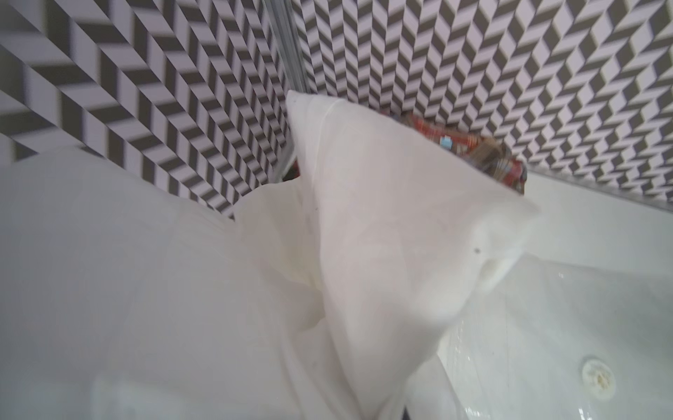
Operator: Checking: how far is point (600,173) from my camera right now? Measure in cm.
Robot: roughly 46.8 cm
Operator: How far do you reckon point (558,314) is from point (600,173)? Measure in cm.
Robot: roughly 28.3 cm
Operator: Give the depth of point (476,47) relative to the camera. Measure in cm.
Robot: roughly 35.9 cm
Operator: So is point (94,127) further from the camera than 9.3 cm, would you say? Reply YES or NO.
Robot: YES
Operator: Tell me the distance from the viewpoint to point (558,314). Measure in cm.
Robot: roughly 41.8 cm
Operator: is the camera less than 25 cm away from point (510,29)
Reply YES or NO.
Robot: NO
